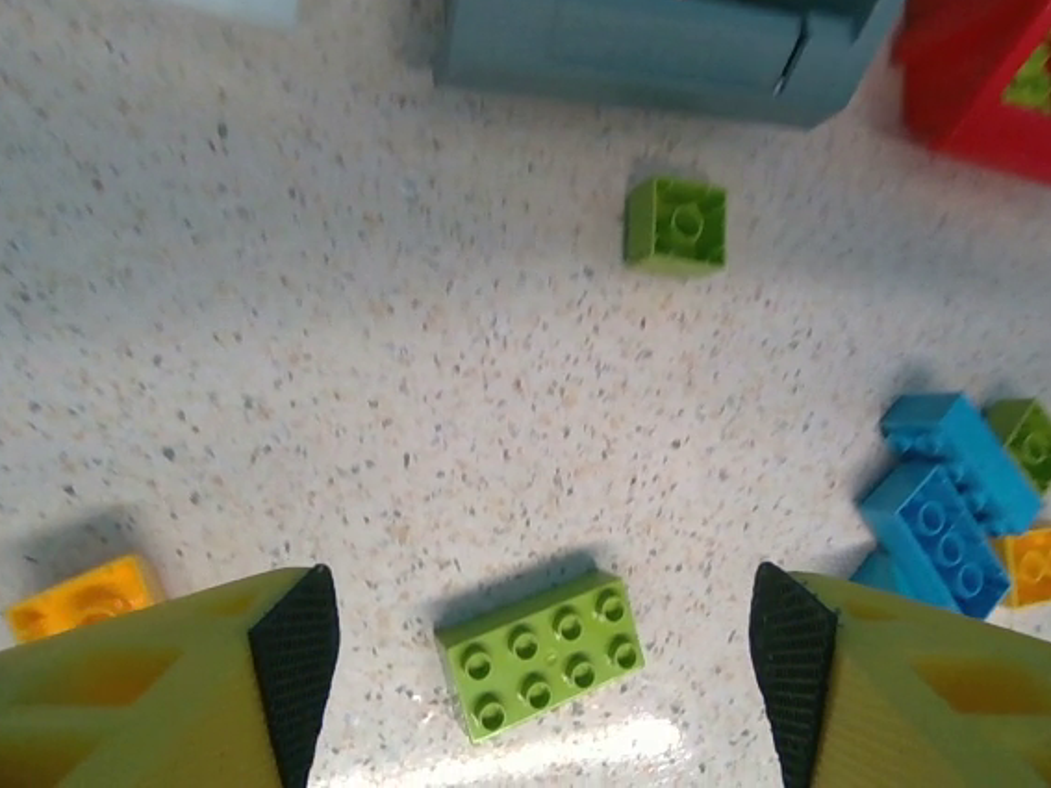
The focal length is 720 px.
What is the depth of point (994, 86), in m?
0.289
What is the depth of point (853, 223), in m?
0.324
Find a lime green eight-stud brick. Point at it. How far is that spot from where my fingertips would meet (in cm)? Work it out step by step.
Where the fingertips would meet: at (545, 607), depth ≈ 9.3 cm
Lime green eight-stud brick: at (540, 655), depth ≈ 23.2 cm
Forward = object depth - fingertip depth = 23.2 - 9.3 = 13.9 cm
Right of the fingertips ≈ 0.0 cm
Down from the fingertips ≈ 6.7 cm
Distance = √(forward² + right² + down²) = √(13.9² + 0.0² + 6.7²) = 15.4 cm
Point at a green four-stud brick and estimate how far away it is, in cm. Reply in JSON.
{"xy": [677, 225], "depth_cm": 27.5}
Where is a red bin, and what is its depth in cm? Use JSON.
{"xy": [981, 76], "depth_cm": 29.4}
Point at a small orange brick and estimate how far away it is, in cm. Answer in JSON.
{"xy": [1042, 564], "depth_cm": 31.0}
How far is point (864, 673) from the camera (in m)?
0.064
